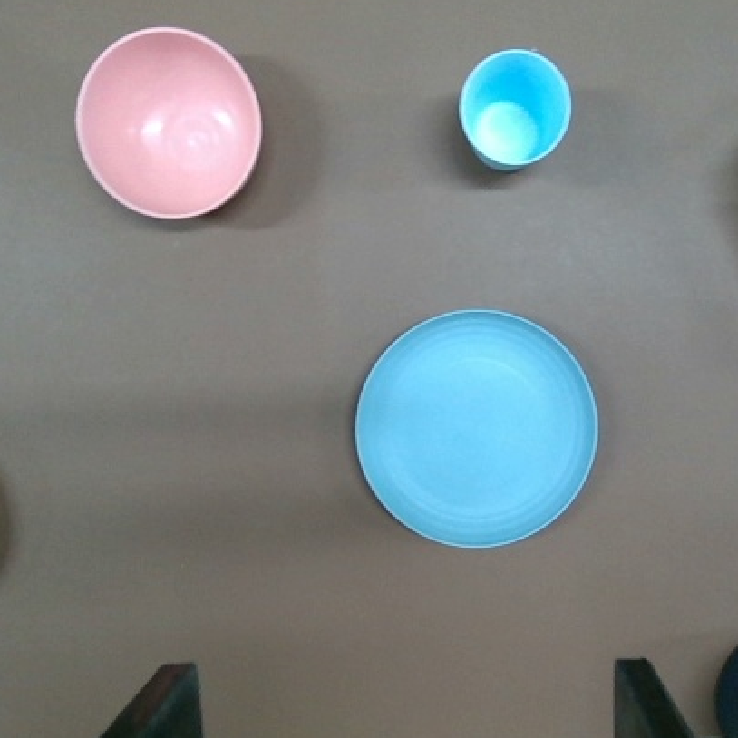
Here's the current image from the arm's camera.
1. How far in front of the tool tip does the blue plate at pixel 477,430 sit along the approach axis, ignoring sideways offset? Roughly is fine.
About 17in
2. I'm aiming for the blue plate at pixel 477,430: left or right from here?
Right
